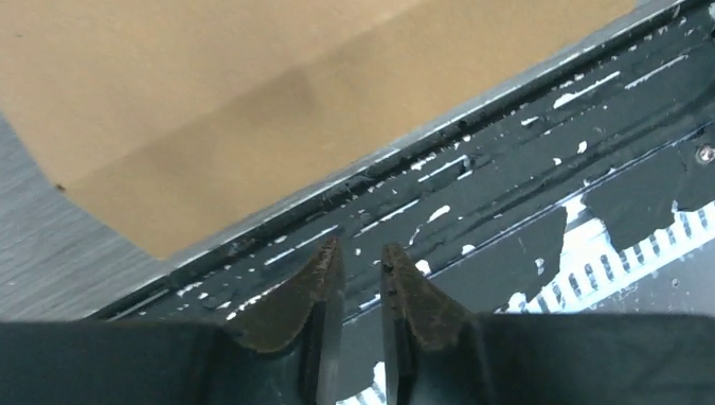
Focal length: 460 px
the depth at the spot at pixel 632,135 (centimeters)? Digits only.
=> 25.2
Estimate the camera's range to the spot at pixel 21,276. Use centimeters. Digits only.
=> 23.8
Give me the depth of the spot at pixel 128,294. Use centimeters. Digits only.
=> 24.5
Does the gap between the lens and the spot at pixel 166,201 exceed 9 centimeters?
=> Yes
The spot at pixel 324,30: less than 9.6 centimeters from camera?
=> No
